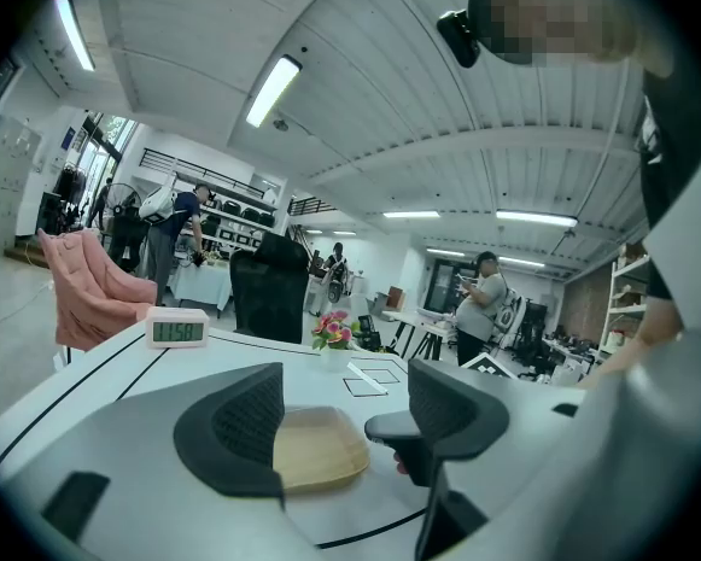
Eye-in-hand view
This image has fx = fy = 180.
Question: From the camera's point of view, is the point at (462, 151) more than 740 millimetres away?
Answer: yes

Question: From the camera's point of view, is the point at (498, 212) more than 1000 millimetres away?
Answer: yes

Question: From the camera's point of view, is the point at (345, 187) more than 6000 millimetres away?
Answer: no

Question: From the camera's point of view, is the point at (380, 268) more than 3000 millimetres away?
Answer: yes

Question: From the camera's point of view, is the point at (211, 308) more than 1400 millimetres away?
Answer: yes

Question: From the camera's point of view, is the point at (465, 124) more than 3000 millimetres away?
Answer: no

